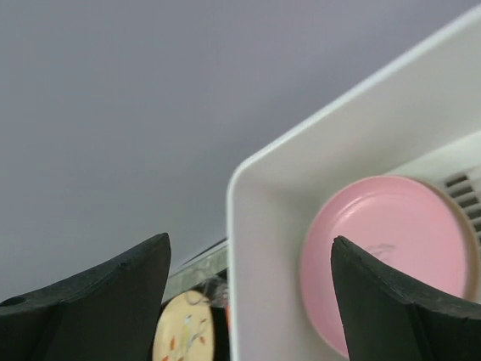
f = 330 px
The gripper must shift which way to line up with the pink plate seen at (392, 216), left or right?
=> It's right for the pink plate seen at (392, 216).
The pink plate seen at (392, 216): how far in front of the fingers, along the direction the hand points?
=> 0.144 metres forward.
